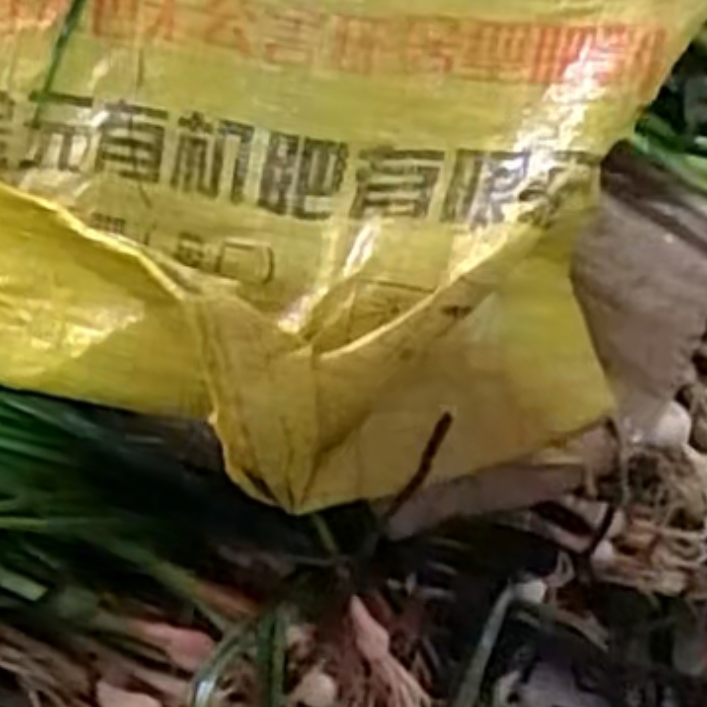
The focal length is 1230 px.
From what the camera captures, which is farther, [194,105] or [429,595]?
[429,595]

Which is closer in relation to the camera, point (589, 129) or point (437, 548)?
point (589, 129)

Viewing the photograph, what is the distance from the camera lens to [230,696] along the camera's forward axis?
17.43 inches

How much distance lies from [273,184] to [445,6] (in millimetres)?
86

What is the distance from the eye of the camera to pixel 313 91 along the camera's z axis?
0.44 meters

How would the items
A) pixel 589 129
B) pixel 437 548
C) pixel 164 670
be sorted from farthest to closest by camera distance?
pixel 437 548
pixel 164 670
pixel 589 129

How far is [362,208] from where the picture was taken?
17.22 inches

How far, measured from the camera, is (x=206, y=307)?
0.40 meters

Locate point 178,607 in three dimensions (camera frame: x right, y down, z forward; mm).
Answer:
(-65, 94, 455)

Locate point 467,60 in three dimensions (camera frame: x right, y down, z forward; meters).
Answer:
(0.039, -0.103, 0.437)

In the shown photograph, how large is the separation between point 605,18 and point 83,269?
0.20m

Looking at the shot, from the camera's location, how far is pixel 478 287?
1.336 feet

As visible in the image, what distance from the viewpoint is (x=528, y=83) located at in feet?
1.40

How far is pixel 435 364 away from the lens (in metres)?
0.45

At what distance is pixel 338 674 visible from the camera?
461mm

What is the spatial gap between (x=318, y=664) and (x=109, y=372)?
0.13 meters

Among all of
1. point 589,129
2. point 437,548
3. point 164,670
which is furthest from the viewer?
point 437,548

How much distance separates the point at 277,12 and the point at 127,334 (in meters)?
0.13

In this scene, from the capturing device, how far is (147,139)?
44.4 centimetres

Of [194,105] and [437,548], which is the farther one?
[437,548]

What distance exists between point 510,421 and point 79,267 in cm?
16.5

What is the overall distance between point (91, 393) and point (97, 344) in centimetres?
2.1

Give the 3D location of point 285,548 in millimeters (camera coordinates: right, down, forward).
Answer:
(-27, 74, 471)
